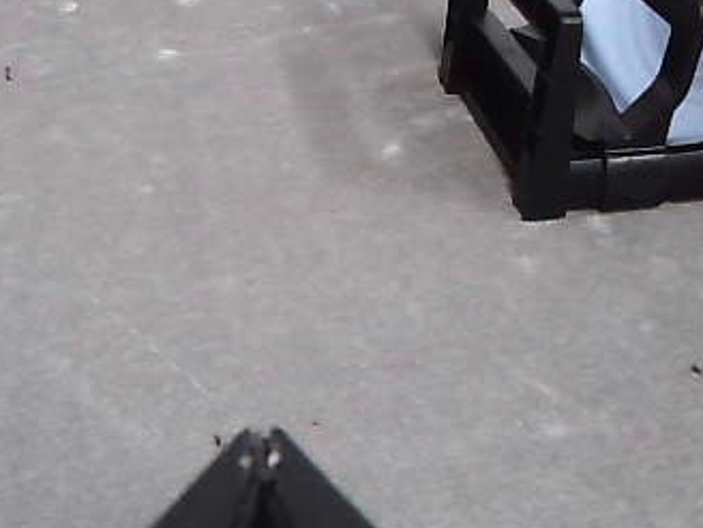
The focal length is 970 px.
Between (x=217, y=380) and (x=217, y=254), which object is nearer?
(x=217, y=380)

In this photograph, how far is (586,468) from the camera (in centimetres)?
26.7

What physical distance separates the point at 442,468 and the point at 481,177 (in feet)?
0.505

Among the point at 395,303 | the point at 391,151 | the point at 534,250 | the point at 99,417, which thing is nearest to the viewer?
the point at 99,417

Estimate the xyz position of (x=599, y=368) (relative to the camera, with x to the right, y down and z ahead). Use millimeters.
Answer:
(74, 31, 301)

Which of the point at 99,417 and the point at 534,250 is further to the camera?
the point at 534,250

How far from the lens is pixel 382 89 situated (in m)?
0.445

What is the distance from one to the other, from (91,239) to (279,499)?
249 millimetres

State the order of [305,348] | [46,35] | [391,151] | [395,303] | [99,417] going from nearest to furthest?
[99,417]
[305,348]
[395,303]
[391,151]
[46,35]

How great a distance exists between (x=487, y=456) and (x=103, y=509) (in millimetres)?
103

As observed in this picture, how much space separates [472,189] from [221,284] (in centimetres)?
11.1

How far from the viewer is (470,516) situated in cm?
25.2

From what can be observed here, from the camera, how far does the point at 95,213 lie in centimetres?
35.2

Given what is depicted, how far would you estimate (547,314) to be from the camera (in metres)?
0.320

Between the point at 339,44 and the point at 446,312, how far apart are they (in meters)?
0.211

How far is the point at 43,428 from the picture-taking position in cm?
26.5

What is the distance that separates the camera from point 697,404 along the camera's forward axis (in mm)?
290

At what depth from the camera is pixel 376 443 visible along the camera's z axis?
0.885 feet

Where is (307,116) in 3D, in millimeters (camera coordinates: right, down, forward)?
(-19, -64, 421)

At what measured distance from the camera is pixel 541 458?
0.269m

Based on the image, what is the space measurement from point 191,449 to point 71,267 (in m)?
0.095

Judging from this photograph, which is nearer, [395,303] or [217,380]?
[217,380]

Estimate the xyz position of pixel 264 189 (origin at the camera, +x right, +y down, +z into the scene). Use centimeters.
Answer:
(-3.3, -2.8, 37.2)
